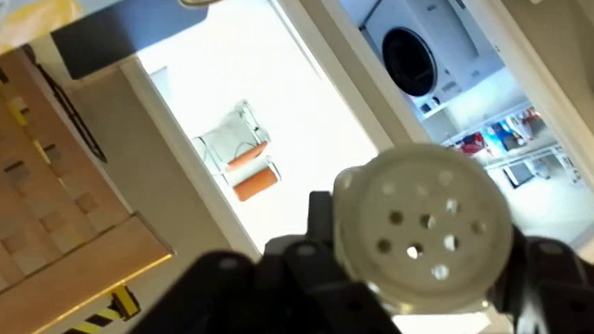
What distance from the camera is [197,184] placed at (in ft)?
7.328

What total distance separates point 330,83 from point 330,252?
2.502 m

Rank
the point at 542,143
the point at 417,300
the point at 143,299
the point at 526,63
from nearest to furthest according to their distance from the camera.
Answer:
the point at 417,300 < the point at 143,299 < the point at 526,63 < the point at 542,143

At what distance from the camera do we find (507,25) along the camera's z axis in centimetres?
278.4

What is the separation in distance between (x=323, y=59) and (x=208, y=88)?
1.054 m

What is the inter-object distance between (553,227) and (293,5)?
8.102 ft

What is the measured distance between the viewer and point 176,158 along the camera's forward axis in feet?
7.395

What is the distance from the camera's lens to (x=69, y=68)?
194.4 cm

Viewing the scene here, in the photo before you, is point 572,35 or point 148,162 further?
point 572,35

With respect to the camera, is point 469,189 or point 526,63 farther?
point 526,63

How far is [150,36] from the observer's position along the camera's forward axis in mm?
2118

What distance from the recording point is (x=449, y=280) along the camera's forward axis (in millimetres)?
135

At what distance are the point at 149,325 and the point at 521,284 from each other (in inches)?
3.53

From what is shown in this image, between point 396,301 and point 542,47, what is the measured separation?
3102 mm

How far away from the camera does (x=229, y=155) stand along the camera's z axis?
3.694 m

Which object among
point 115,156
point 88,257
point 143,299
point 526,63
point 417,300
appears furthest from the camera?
point 526,63

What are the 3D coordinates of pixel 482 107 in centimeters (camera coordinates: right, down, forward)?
(150.1, -48.5, 409.7)

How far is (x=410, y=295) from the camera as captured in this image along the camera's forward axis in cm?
13.6

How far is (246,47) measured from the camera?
10.063ft

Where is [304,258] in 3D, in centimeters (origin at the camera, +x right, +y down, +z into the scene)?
(0.2, 2.2, 12.1)

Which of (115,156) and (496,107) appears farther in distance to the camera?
(496,107)

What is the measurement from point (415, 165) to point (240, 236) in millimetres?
2127

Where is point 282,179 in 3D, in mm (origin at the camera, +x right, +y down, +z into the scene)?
(-101, 90, 3662)
